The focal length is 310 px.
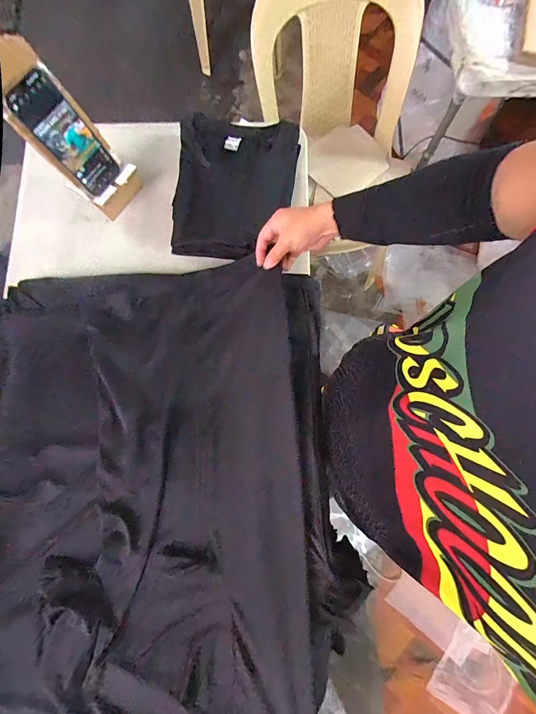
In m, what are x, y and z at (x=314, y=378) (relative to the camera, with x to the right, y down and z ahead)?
(0.083, 0.039, 0.550)

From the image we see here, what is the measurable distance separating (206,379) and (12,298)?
378 millimetres

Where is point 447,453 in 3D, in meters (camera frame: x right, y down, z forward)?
(0.136, 0.073, 0.231)

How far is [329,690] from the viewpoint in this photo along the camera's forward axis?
2.825 ft

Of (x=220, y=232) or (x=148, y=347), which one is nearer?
(x=148, y=347)

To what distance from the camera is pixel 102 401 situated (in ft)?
1.806

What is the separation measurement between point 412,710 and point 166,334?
1.626 m

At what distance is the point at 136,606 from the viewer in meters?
0.485

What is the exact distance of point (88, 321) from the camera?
0.583 m

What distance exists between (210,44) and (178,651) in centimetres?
245.4

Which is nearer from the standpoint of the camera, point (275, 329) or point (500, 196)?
point (500, 196)

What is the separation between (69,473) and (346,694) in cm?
137.4

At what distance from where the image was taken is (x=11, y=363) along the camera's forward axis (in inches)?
22.50

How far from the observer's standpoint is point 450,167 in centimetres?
35.4

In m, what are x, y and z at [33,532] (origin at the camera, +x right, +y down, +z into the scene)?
(-0.376, 0.282, 0.502)

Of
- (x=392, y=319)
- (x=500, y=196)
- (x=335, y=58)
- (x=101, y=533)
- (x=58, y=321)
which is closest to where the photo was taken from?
(x=500, y=196)

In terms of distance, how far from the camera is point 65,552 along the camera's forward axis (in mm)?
502

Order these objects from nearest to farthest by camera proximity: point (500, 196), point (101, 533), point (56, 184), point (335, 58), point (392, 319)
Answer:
point (500, 196) < point (101, 533) < point (56, 184) < point (335, 58) < point (392, 319)

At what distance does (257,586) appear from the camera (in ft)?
1.584

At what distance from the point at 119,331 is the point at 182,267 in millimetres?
182

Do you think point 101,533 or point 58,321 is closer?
point 101,533

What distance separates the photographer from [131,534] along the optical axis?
19.87 inches

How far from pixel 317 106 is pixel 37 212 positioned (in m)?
0.897
